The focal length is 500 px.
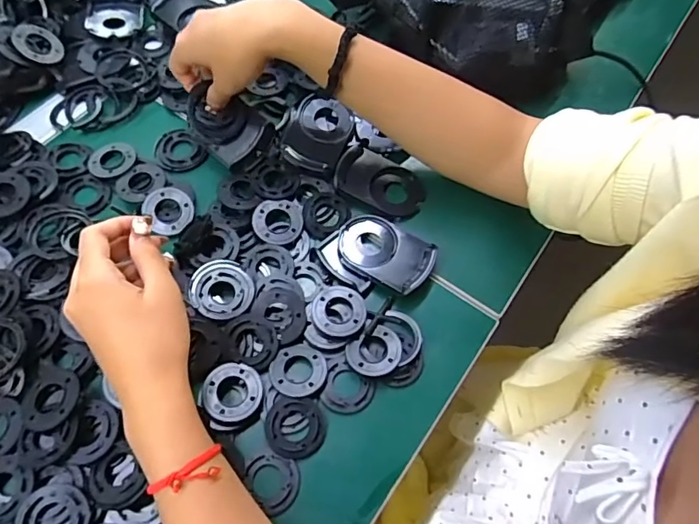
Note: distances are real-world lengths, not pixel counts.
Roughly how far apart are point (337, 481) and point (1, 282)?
1.016 feet

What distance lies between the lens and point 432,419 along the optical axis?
1.282 feet

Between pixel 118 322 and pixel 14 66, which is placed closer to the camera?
pixel 118 322

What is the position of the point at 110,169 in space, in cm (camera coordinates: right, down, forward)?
(-22.4, -8.6, 46.8)

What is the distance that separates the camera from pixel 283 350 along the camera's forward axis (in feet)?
1.301

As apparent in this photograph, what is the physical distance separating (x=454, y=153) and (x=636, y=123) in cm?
13.5

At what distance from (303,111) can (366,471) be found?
331 mm

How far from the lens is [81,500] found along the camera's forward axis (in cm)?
33.9

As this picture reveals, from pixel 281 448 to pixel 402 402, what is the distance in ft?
0.322

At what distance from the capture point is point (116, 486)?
1.135 ft

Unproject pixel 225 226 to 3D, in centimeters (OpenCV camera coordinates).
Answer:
(-10.8, -3.1, 43.4)

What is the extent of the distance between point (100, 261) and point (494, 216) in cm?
33.0

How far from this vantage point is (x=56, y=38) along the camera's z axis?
512mm

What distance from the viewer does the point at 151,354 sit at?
30.5cm

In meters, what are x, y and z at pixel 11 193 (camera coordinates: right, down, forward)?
(-0.298, -0.061, 0.440)

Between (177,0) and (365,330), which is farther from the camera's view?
(177,0)

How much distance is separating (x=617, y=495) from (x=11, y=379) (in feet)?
1.374

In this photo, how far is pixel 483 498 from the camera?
0.438 m

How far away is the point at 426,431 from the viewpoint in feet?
1.268

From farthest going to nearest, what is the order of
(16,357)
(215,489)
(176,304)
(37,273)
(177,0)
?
(177,0) → (37,273) → (16,357) → (176,304) → (215,489)

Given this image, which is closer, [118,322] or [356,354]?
[118,322]

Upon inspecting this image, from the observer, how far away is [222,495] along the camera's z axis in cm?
29.7

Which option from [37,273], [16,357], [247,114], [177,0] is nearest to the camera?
[16,357]
